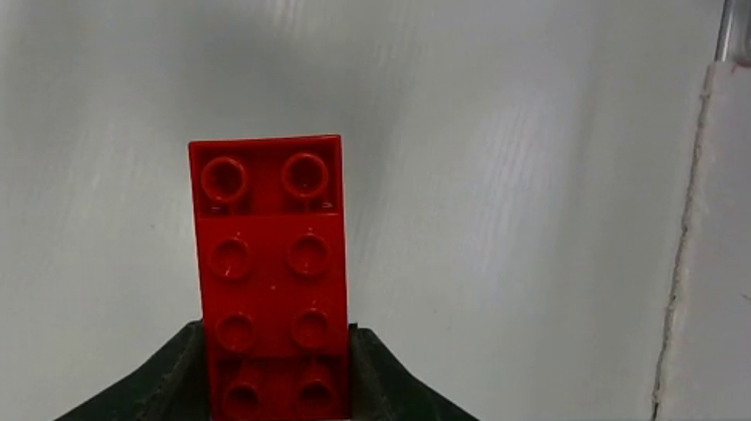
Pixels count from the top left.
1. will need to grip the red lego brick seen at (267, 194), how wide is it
I'd put it at 0.030 metres.
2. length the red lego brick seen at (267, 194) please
0.061 metres or so.
